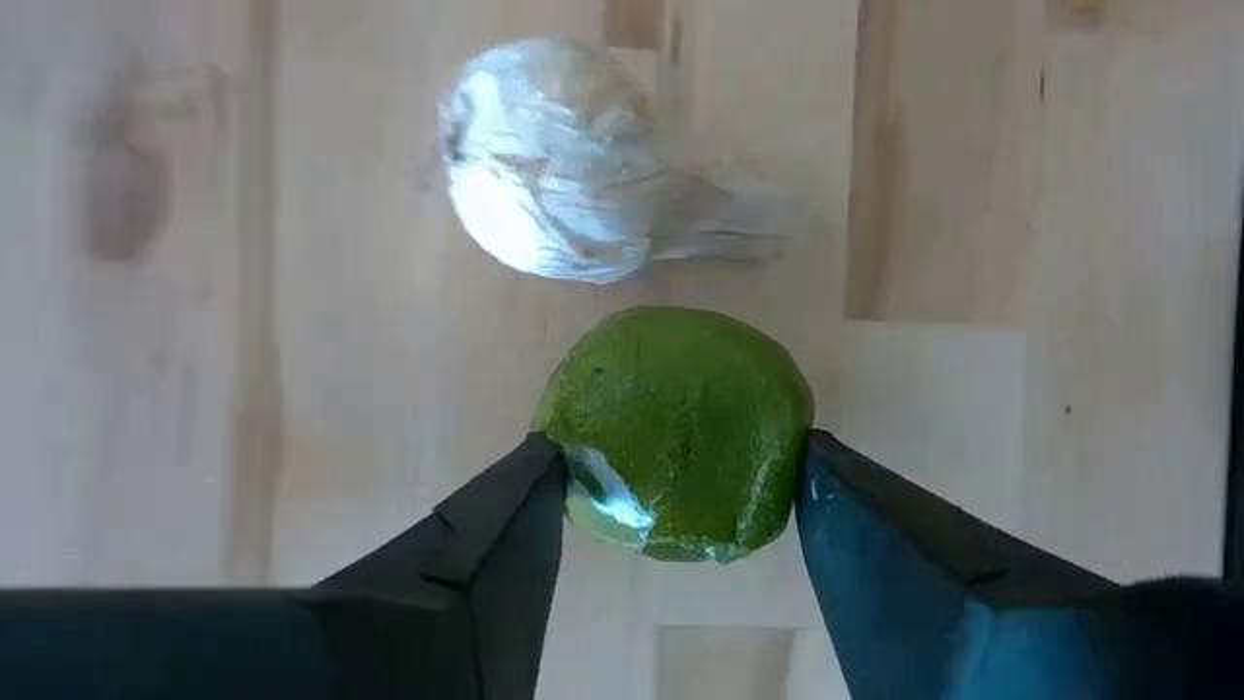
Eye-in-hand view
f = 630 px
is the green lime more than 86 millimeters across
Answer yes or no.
No.

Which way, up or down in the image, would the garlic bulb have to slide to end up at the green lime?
down

